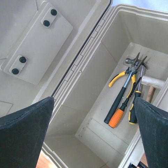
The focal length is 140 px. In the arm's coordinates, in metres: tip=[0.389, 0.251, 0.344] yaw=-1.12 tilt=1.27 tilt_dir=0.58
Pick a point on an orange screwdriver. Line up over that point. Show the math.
Orange screwdriver: pixel (117, 119)
Going straight down, the gripper lands at: (136, 124)
Error right in the picture ≈ -0.056 m
Error up in the picture ≈ 0.016 m
Picture right, in the arm's axes = (cos(yaw), sin(yaw)) = (cos(-1.12), sin(-1.12)) = (0.436, -0.900)
Picture up, in the arm's axes = (-sin(yaw), cos(yaw)) = (0.900, 0.436)
Move = error right · picture right + error up · picture up = -0.056 · (0.436, -0.900) + 0.016 · (0.900, 0.436) = (-0.010, 0.057) m
New position = tip + move = (0.389, 0.251) + (-0.010, 0.057) = (0.379, 0.308) m
Length of the move = √((-0.010)² + 0.057²) = 0.058 m
Lined up before moving (within 0.02 m)? 0.058 ≥ 0.02, so no
